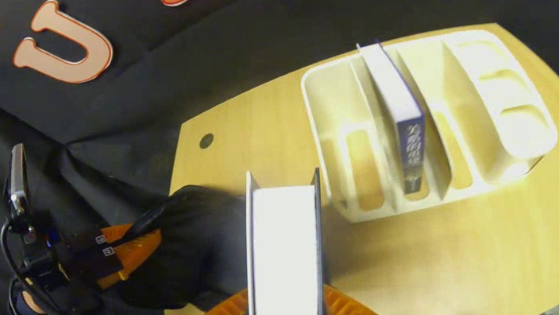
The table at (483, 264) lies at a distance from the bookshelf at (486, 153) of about 20.7 cm.
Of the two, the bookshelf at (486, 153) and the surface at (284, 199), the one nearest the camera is the surface at (284, 199).
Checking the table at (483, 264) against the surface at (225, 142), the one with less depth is the table at (483, 264).
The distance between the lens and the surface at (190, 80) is 66.2 cm.
